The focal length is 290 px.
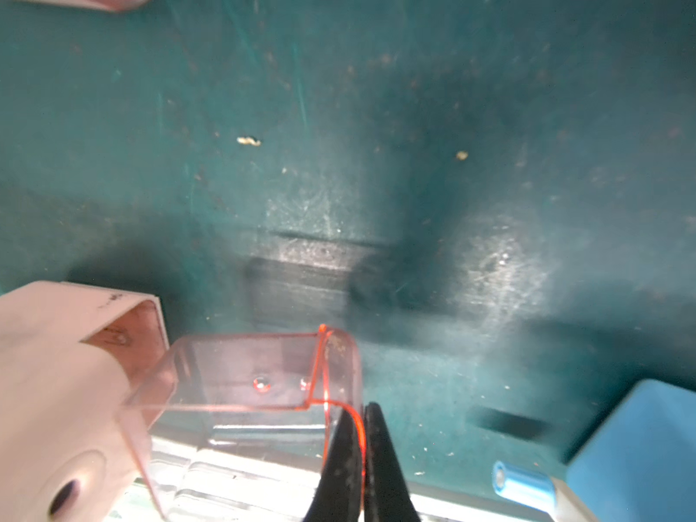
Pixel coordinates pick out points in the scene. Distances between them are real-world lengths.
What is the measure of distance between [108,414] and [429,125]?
12.4 cm

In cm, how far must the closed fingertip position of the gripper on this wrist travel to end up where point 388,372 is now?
3.2

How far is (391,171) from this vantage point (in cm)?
9.1

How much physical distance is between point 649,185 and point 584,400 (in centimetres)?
7.7

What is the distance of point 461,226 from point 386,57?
0.051 m

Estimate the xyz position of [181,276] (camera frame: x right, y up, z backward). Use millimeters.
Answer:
(-68, -6, -120)

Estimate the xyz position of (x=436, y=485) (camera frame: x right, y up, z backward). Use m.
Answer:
(0.044, -0.104, -0.146)

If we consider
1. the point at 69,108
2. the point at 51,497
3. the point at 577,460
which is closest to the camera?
the point at 51,497

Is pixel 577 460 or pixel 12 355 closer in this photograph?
pixel 12 355

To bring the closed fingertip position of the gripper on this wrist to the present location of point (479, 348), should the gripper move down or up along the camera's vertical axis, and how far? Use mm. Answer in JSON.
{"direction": "up", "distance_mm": 19}

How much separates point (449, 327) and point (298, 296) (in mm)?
58

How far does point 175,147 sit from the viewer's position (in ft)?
0.325

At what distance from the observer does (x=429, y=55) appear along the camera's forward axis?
0.078m

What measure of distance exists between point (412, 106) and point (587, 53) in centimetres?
4.4

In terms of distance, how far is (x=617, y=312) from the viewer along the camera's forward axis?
97mm

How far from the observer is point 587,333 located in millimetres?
102

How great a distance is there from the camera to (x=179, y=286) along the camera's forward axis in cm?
12.2

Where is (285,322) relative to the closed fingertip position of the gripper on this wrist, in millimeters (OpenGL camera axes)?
(-27, 26, -25)

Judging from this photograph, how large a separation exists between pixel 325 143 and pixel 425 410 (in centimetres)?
10.9

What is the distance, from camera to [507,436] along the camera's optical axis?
12.6cm

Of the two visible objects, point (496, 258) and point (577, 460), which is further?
point (577, 460)

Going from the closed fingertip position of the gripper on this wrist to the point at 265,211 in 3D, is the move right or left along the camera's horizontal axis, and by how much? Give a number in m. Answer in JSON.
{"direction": "left", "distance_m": 0.030}

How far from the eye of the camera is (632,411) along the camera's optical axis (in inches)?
4.10

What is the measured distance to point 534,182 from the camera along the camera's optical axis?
86mm

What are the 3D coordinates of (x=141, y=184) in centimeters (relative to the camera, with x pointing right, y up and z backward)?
(-7.5, 2.6, -10.7)

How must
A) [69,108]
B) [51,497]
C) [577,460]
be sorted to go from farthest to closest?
[577,460] → [69,108] → [51,497]

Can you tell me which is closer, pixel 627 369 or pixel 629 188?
pixel 629 188
